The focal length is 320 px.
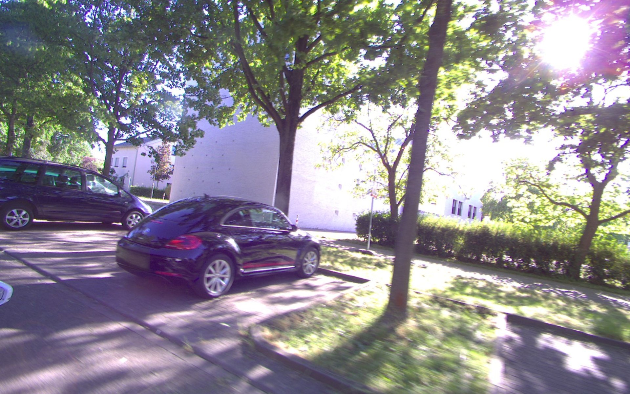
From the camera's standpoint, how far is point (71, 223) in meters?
10.2

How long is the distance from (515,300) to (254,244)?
6.12 metres

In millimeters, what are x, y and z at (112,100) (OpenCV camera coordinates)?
(-11308, -5603, 17923)

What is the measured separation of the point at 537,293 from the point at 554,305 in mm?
1565

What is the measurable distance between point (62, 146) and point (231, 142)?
53707 millimetres

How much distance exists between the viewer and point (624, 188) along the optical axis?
13.2 metres

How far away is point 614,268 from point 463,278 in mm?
7798

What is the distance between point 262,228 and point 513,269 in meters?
13.1

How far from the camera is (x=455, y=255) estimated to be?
15.4 metres

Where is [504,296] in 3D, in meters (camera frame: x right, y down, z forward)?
(4.50, 2.08, 7.73)

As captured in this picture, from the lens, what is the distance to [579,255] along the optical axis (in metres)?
12.9

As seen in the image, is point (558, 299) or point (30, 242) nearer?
point (30, 242)

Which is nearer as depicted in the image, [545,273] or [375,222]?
[545,273]

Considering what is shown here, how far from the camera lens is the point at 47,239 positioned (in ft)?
24.4

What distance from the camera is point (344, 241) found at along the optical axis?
1694 centimetres

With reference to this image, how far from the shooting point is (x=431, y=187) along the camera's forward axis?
61.5 feet

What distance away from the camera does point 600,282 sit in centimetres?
1259

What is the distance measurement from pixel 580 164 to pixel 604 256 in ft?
15.2

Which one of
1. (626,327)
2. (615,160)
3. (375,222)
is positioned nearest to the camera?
(626,327)

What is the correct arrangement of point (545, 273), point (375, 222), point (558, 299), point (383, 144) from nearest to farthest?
1. point (558, 299)
2. point (545, 273)
3. point (375, 222)
4. point (383, 144)

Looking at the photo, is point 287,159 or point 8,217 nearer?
point 8,217

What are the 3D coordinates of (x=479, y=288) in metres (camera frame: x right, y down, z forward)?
(4.11, 2.01, 8.17)

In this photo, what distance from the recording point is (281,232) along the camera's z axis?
239 inches
